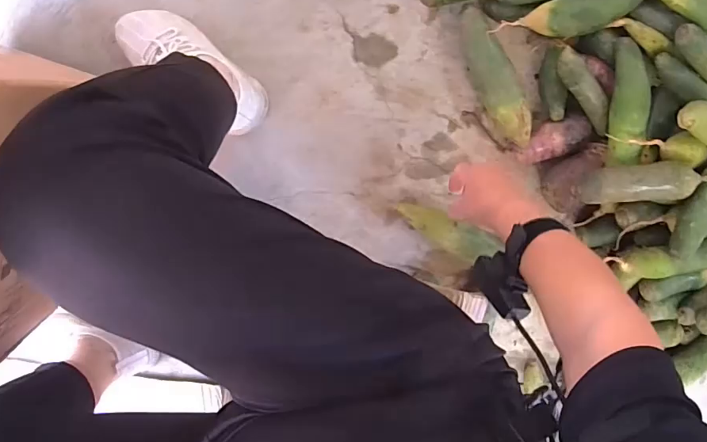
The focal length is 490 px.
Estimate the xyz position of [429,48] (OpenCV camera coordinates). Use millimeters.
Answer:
(107, -241, 644)

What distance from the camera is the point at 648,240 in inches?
25.28

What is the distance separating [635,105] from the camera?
546 millimetres

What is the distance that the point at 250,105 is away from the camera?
0.588 meters

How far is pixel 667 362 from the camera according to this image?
0.257 m

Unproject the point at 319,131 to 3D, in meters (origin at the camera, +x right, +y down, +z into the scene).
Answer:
(-0.044, -0.121, 0.654)

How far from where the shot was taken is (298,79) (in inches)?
25.22

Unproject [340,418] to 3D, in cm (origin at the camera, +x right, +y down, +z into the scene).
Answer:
(-0.7, 13.4, 31.2)

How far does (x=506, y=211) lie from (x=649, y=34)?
36.5 centimetres

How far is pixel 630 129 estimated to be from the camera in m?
0.557

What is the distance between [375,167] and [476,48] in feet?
0.704

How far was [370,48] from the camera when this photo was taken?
64.0 centimetres

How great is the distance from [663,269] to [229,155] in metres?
0.611

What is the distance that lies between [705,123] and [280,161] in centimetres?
56.9

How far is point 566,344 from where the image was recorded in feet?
1.099

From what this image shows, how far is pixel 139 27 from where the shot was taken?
0.564 meters

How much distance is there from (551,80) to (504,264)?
12.89 inches
